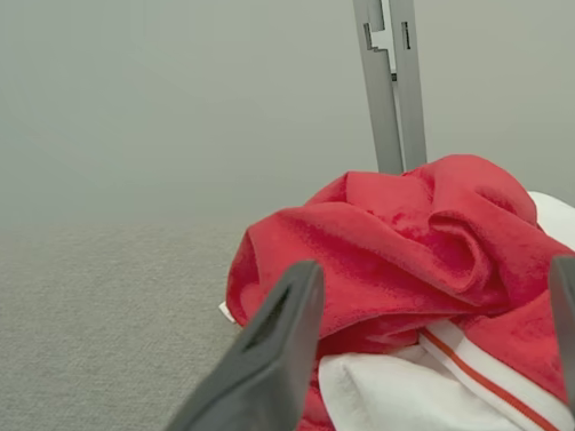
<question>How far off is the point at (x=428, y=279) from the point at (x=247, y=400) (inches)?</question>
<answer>6.4 in</answer>
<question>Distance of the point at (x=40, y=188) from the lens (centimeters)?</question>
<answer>106.4 cm</answer>
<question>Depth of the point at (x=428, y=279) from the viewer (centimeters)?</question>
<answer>23.1 cm</answer>
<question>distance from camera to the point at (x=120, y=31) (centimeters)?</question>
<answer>89.2 cm</answer>
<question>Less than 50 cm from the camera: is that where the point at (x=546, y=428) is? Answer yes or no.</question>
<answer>Yes</answer>
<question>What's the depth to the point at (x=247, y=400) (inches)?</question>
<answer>3.2 in</answer>
